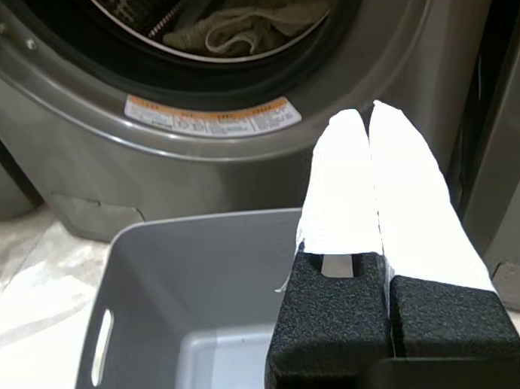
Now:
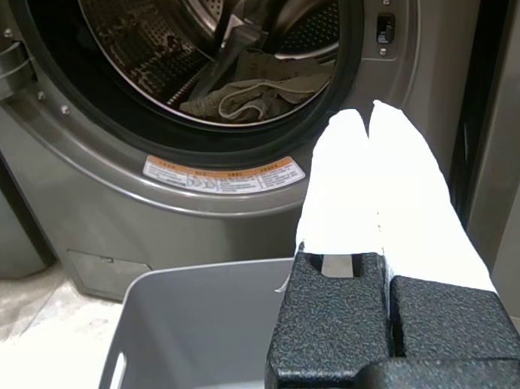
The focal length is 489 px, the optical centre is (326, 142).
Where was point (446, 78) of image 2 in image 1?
[466, 11]
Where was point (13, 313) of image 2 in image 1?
[4, 254]
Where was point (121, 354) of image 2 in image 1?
[108, 311]
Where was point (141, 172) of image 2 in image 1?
[122, 113]
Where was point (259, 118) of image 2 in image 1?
[250, 52]
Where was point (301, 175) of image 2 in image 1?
[297, 118]
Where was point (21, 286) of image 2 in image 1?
[10, 226]
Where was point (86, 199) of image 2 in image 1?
[65, 142]
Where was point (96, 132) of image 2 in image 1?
[69, 68]
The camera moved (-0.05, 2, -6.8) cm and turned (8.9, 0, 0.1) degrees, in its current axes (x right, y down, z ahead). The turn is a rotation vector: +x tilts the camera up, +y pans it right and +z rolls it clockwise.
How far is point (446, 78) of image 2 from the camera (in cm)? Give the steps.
Match in image 1: (466, 11)
Lens distortion: small
Corrected for the turn = (466, 11) rotated by (-8.9, 0, -0.1) degrees = (462, 90)
Parallax in x = 462 - 446 = 16 px
Pixels from centre = 462 - 326 = 136 px
Depth = (focal length · move right - pixels from centre · move ahead) / parallax = (489 · (-0.05) - 136 · (-6.8)) / 16 = (-24.45 - (-924.8)) / 16 = 900.35 / 16 = 56.3 cm
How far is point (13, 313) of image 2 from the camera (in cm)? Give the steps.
Match in image 1: (4, 254)
Lens distortion: small
Corrected for the turn = (4, 254) rotated by (-8.9, 0, -0.1) degrees = (-12, 338)
Parallax in x = -12 - 13 = -25 px
Pixels from centre = -12 - 326 = -338 px
Depth = (focal length · move right - pixels from centre · move ahead) / parallax = (489 · (-0.05) - (-338) · (-6.8)) / (-25) = (-24.45 - 2298.4) / (-25) = -2322.85 / (-25) = 92.9 cm
